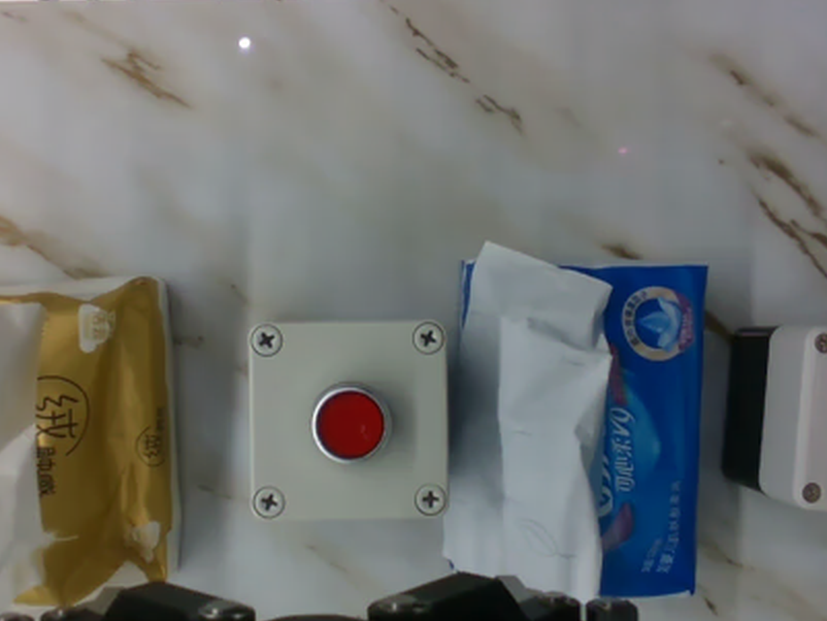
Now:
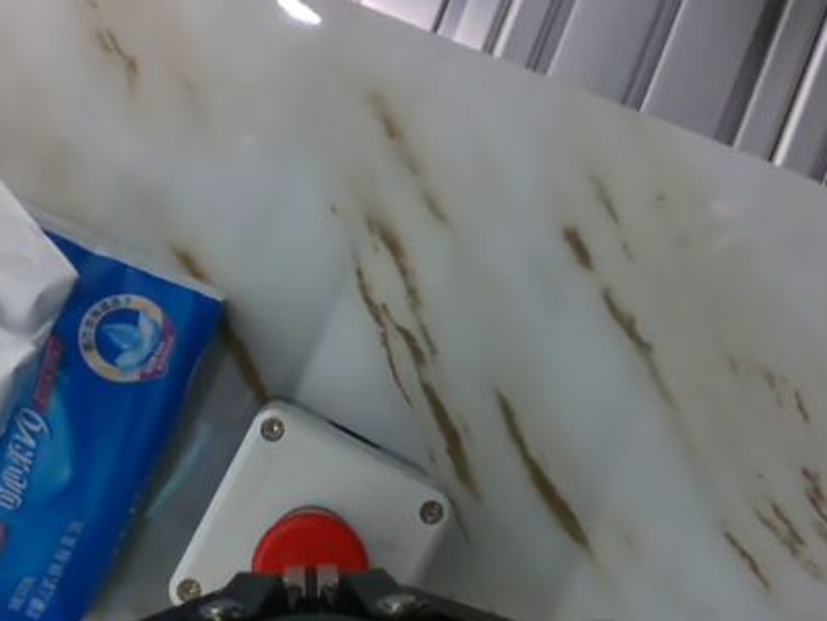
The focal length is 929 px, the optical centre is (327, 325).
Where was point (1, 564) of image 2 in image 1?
[635, 537]
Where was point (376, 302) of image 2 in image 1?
[785, 221]
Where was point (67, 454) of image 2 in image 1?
[652, 431]
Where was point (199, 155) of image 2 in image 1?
[595, 164]
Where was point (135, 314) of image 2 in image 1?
[654, 302]
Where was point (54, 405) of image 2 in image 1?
[630, 396]
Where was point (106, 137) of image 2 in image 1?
[517, 180]
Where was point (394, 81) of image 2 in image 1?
[726, 39]
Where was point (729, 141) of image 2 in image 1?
out of view
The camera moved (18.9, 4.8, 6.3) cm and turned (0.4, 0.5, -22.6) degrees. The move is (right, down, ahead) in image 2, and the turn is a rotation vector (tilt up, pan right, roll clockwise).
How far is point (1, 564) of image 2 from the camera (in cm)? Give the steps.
Match in image 1: (635, 537)
Lens distortion: small
Without the rotation = (635, 537) rotated by (-0.4, -0.5, 22.6) degrees = (521, 644)
Shift in x = 521 - 1 = 520 px
Pixels from centre = 521 - 327 = 194 px
Depth = (focal length * move right - pixels from centre * move ahead) / shift = (929 * 18.9 - 194 * 6.3) / 520 = (17558.1 - 1222.2) / 520 = 16335.9 / 520 = 31.4 cm
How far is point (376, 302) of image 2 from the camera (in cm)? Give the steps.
Match in image 1: (785, 221)
Lens distortion: small
Without the rotation = (785, 221) rotated by (-0.4, -0.5, 22.6) degrees = (779, 409)
Shift in x = 779 - 376 = 403 px
Pixels from centre = 779 - 327 = 452 px
Depth = (focal length * move right - pixels from centre * move ahead) / shift = (929 * 18.9 - 452 * 6.3) / 403 = (17558.1 - 2847.6) / 403 = 14710.5 / 403 = 36.5 cm
